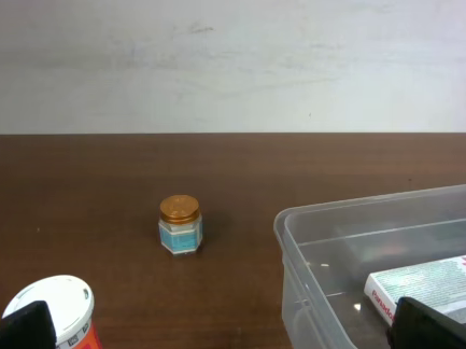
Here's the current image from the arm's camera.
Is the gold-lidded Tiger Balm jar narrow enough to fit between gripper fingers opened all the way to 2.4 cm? nope
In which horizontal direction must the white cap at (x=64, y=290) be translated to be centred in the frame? right
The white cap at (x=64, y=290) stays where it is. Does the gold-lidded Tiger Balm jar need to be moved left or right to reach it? left
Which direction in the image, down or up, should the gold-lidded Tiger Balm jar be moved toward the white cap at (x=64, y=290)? down
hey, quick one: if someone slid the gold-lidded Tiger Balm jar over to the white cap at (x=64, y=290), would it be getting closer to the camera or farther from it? closer
